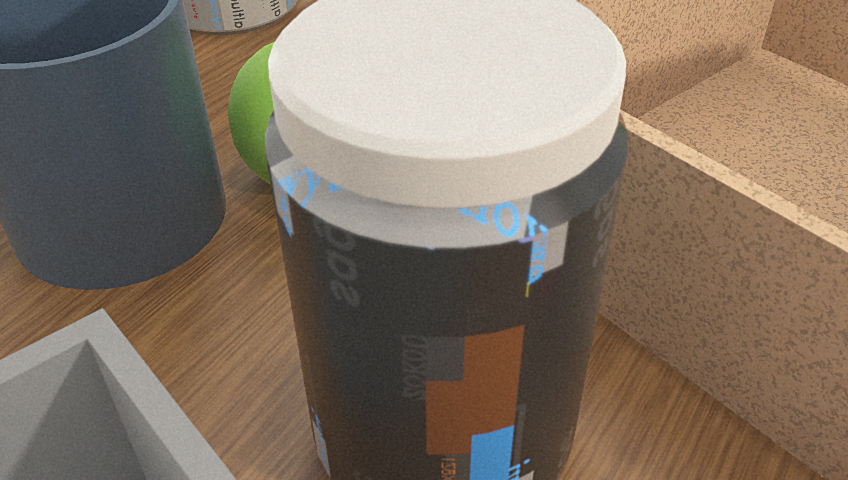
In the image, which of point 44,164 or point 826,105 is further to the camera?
point 826,105

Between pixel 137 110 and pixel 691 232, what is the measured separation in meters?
0.172

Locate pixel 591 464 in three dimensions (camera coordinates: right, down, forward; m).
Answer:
(0.049, 0.065, 0.245)

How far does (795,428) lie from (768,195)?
0.235ft

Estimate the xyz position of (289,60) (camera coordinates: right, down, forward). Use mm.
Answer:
(-27, -35, 166)

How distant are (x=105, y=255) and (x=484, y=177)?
0.187 metres

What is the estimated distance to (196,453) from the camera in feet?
0.536

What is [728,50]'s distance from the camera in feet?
1.296

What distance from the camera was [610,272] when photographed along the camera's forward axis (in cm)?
27.5

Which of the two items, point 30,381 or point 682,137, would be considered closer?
point 30,381

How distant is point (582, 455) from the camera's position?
0.248m

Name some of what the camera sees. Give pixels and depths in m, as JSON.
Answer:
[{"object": "jar", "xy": [445, 227], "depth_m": 0.155}]

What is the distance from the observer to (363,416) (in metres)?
0.198

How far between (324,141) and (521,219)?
0.039m

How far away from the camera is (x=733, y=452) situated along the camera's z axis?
0.248 meters

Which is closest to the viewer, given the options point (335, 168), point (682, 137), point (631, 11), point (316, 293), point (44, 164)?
point (335, 168)

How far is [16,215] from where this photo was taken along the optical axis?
0.283 m

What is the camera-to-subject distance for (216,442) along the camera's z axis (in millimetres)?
252
